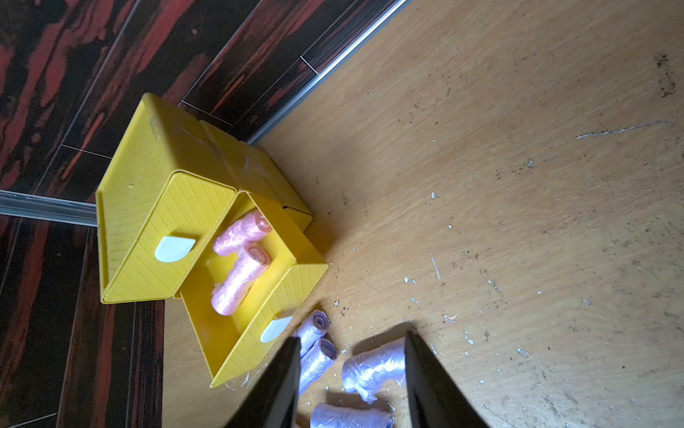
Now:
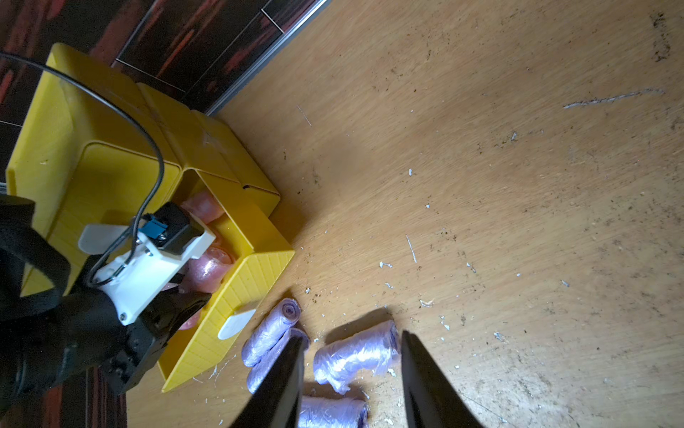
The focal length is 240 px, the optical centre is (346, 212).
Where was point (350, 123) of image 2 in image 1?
[377, 152]
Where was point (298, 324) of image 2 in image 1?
[327, 335]
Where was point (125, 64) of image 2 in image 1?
[188, 104]
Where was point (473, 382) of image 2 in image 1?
[498, 398]
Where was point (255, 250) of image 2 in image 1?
[298, 262]
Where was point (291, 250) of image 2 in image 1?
[325, 264]
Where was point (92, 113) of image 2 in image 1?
[175, 148]
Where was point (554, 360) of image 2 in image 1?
[579, 377]
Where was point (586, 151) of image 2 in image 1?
[600, 177]
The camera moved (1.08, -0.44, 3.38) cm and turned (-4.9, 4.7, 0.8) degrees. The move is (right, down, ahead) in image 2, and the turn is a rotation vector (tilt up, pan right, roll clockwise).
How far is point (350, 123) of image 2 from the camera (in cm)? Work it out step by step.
Same point in image 1: (377, 152)
Lens distortion: small
With the camera's turn undone = (377, 152) rotated by (4.9, -4.7, -0.8) degrees = (357, 130)
Disparity in x = 357 − 350 = 7 px, too small to triangulate
Depth by eye ≈ 34.4 cm
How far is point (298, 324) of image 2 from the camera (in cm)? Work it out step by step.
Same point in image 1: (327, 335)
Lens distortion: small, but non-square pixels can throw off triangulation
Depth by eye ≈ 34.3 cm
